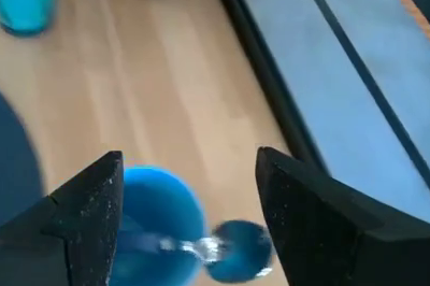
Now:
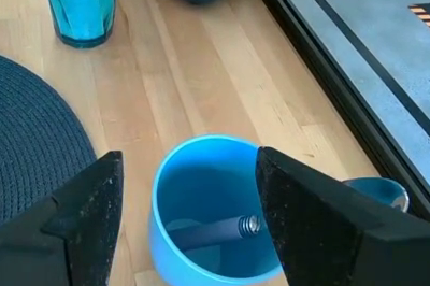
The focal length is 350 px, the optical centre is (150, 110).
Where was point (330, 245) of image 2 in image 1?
on the gripper
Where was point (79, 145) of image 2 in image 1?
[22, 149]
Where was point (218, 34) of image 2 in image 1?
[165, 22]
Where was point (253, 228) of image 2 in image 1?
[166, 247]
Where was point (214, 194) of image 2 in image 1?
[143, 205]
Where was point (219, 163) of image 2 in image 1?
[145, 188]
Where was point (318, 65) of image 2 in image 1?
[256, 59]
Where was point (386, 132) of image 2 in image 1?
[306, 129]
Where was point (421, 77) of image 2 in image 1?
[368, 30]
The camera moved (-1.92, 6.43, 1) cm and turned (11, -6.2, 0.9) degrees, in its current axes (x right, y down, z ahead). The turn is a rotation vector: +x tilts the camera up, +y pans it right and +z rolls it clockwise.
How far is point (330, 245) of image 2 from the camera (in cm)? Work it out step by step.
Match in image 1: it moves with the camera, so can't triangulate
Estimated depth ~ 6.7 cm
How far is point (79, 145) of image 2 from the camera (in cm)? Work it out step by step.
Match in image 1: (22, 149)
Lens distortion: small
Corrected for the turn = (22, 149) rotated by (-11, 6.2, -0.9) degrees = (60, 219)
Disparity in y = 219 - 145 = 74 px
Pixels from centre = 219 - 110 = 109 px
Depth = (focal length * move down - pixels from centre * move ahead) / disparity = (350 * 6.43 - 109 * 1) / 74 = (2250.5 - 109) / 74 = 2141.5 / 74 = 28.9 cm
